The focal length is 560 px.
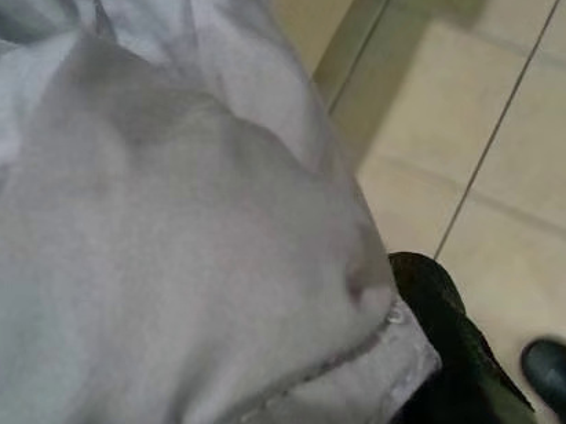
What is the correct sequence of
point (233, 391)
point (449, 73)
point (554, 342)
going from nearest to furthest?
1. point (233, 391)
2. point (554, 342)
3. point (449, 73)

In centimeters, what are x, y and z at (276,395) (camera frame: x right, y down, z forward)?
(-0.1, 2.0, 5.9)

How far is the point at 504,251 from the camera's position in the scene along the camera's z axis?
2.052 feet

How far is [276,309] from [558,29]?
759 mm

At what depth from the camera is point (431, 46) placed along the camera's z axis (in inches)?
27.99

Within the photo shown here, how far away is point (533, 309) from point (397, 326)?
61.1 cm

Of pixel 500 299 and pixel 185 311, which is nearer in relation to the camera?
pixel 185 311

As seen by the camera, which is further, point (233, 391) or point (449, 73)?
point (449, 73)

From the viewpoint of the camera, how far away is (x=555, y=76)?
26.49 inches

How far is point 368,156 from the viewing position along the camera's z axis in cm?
67.9

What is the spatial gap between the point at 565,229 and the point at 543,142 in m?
0.107

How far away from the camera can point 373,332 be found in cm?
6.3

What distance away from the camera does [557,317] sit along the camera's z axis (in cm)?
60.1

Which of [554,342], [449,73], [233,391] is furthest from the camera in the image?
[449,73]

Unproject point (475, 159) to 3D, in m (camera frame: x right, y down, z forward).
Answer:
(0.229, -0.063, 0.658)

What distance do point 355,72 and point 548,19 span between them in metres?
0.252

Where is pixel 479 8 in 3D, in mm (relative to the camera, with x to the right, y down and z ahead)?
(254, -262, 719)

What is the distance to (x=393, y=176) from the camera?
0.667 m

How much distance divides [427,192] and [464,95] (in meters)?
0.133

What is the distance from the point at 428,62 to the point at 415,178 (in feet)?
0.512

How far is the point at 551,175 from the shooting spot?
0.639 meters

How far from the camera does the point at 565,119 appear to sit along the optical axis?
65.5cm

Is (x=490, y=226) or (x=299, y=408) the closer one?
(x=299, y=408)
